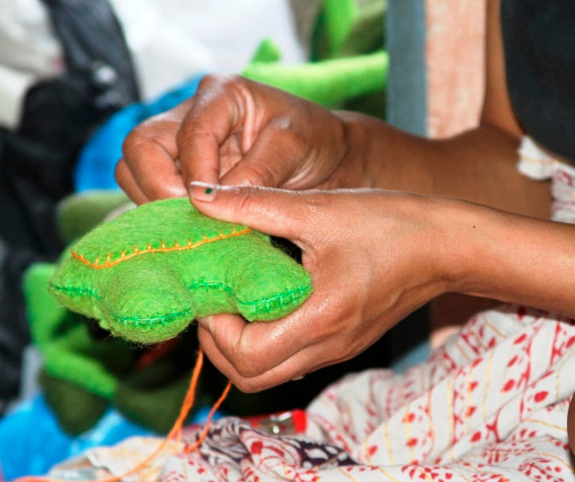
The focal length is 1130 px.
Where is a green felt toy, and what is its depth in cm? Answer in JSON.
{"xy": [175, 273], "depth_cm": 50.4}
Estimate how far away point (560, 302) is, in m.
0.543
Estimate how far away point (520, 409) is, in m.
0.573
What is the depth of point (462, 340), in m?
0.641
